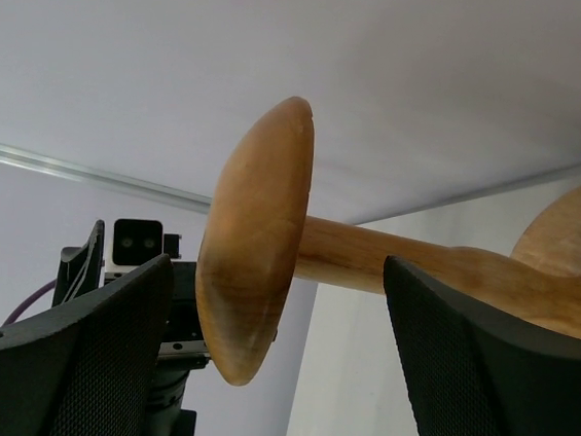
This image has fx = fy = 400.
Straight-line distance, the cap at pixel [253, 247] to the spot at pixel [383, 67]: 14.9 centimetres.
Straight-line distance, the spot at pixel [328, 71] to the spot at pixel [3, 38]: 24.2 centimetres.
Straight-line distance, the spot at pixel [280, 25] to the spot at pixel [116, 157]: 46.0 centimetres.
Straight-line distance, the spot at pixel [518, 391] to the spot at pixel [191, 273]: 27.0 centimetres.
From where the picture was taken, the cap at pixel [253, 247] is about 12.6 centimetres away.
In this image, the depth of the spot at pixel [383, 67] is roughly 22.3 centimetres.
